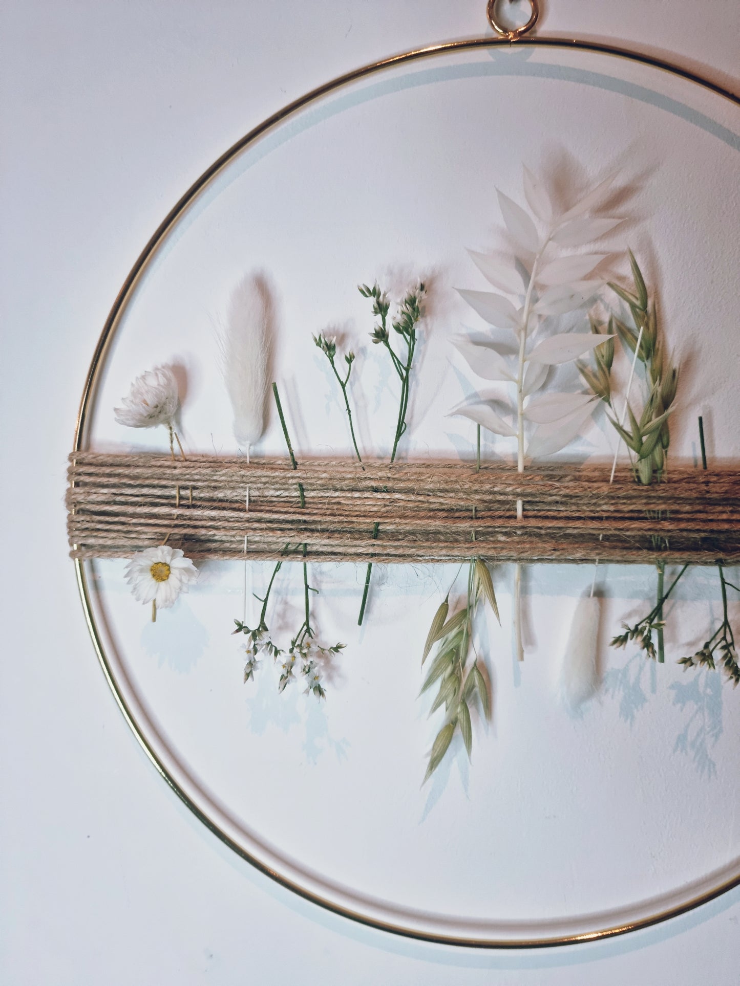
I'm wondering whether the bleached white ruscus leaf at x=537, y=310 is less wide than 7 cm. Return a boolean.
true

What is the longest measurement of the bleached white ruscus leaf at x=537, y=310? Answer in centimetres.
about 13.1 cm

Taking depth into account, what's the distance between the thin green stem at x=346, y=404 and the green flower stem at x=288, y=441? Answer in centimetres.
about 2.0 cm

At what distance from the camera does the thin green stem at x=346, y=404 appear? Answer in centimetres.
about 21.8 cm

